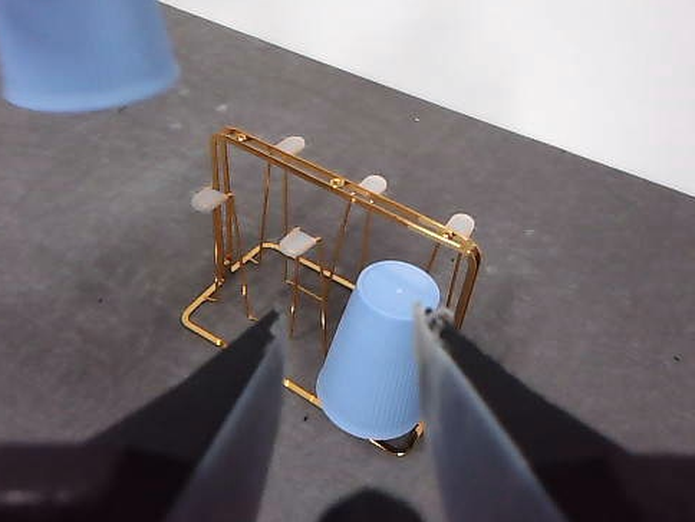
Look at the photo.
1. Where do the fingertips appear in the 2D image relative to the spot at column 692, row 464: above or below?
The fingertips appear above the spot at column 692, row 464 in the 2D image.
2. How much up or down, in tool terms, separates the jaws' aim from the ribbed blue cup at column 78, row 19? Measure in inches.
I'd say 2.0 inches up.
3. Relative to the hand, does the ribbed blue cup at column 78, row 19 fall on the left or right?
Left!
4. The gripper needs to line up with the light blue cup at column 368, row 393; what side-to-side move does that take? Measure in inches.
Roughly 0.2 inches right.
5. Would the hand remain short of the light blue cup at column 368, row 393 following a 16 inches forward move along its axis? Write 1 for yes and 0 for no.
0
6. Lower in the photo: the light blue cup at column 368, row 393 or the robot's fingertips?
In the photo, the light blue cup at column 368, row 393 appears lower than the robot's fingertips.
